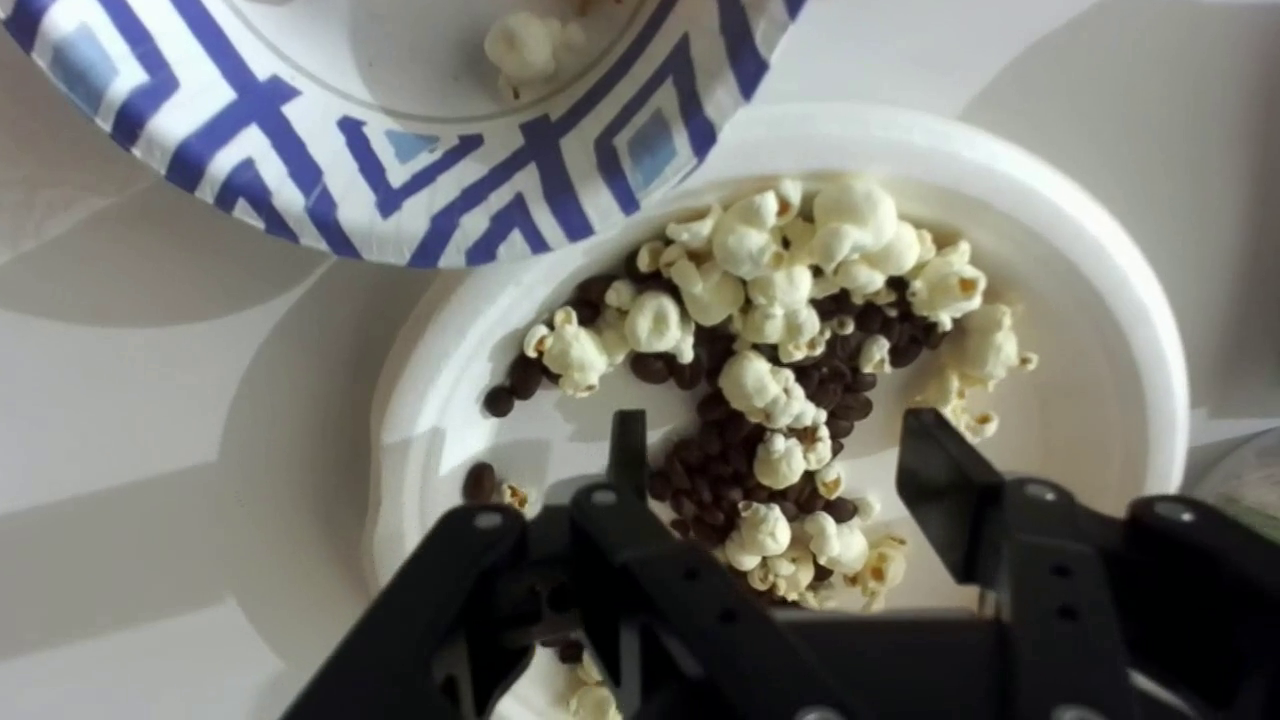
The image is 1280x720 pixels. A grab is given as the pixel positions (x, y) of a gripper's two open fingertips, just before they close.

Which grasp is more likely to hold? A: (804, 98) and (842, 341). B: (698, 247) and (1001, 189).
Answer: A

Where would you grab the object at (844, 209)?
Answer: [[822, 87], [874, 338]]

